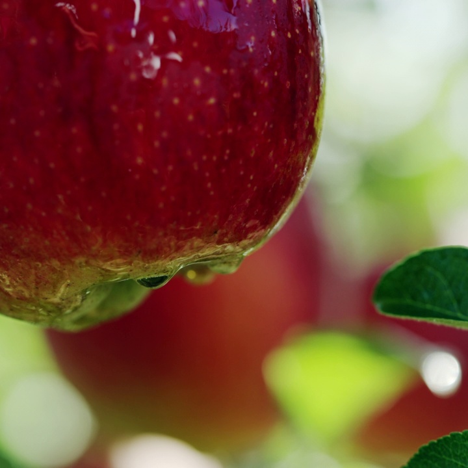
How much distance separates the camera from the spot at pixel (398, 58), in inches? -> Roughly 15.9 in.
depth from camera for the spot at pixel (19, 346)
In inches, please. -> Looks like 14.9 in.
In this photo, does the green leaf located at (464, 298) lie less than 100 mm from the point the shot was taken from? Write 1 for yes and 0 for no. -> 0
